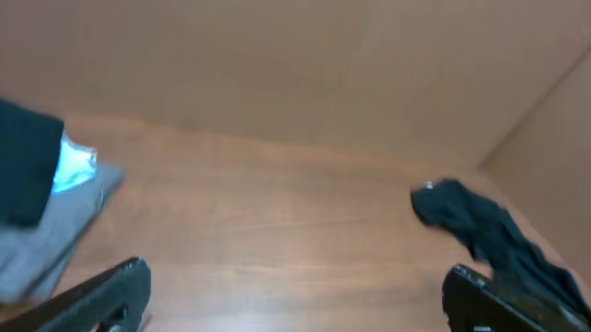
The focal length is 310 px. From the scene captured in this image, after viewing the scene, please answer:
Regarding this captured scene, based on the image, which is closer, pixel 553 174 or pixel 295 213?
pixel 295 213

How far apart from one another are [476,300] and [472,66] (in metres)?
0.873

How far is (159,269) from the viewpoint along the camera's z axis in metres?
0.478

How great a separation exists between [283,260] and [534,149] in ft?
2.979

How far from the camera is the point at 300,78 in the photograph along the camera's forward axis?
2.359 ft

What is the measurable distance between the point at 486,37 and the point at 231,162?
0.680 meters

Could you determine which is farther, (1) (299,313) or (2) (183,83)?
(2) (183,83)

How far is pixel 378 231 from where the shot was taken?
2.296 feet

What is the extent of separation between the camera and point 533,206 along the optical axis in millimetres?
959

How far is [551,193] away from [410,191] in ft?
1.483

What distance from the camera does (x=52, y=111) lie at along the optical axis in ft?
2.120

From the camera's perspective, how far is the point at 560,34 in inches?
30.51

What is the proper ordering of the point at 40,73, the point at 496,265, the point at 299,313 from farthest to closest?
1. the point at 496,265
2. the point at 40,73
3. the point at 299,313

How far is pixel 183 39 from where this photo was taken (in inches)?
23.84

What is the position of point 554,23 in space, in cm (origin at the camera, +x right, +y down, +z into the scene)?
(63.7, -35.2, 74.7)

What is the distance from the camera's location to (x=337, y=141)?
891 millimetres

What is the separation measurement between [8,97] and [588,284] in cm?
144.9

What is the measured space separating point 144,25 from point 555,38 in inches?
38.32

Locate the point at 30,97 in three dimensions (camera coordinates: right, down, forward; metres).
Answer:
(-0.540, -0.139, 0.632)

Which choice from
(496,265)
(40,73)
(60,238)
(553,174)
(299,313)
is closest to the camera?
(60,238)

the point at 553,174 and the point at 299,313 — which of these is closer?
the point at 299,313

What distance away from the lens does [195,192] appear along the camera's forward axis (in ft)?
2.010

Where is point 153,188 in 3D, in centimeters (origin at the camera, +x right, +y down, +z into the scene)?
(-26.8, 4.2, 58.6)
